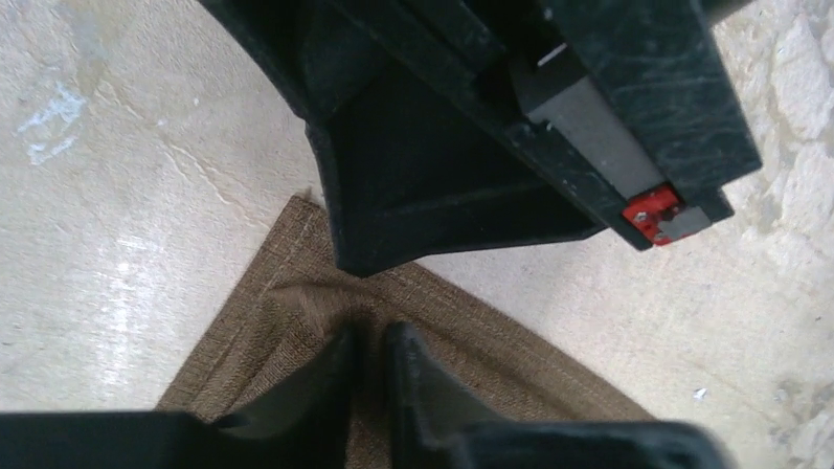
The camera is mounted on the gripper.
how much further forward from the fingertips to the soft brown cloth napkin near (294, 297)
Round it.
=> 1 cm
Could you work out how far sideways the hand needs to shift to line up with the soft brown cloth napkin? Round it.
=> Left 3 cm
